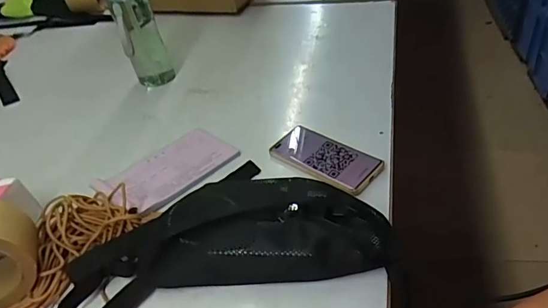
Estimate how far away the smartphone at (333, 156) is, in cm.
61.9
